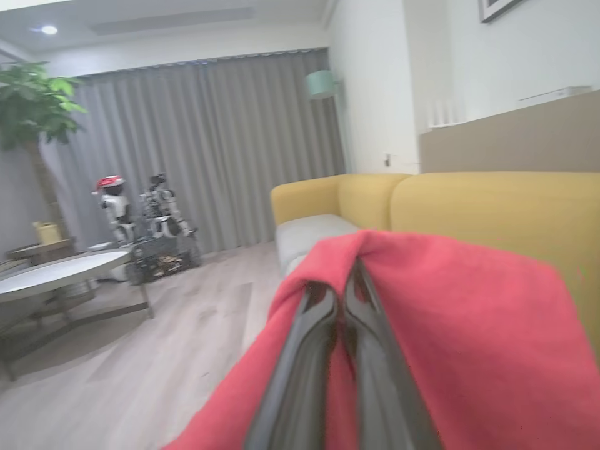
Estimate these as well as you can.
nearer the camera? the potted plant at (18, 106) or the wooden floor at (188, 312) -> The wooden floor
Farther one, the spot at pixel (164, 174) or the spot at pixel (449, 197)? -> The spot at pixel (164, 174)
I need to know: is the spot at pixel (317, 69) over 300 centimetres from the camera? Write 1 for yes and 0 for no. -> 1
what is distance of the spot at pixel (206, 131) to the camera -> 360 centimetres
How far is the spot at pixel (152, 285) from where the picture was taken? -> 283 centimetres
Who's closer to the camera, the spot at pixel (315, 164) or the spot at pixel (516, 187)? -> The spot at pixel (516, 187)
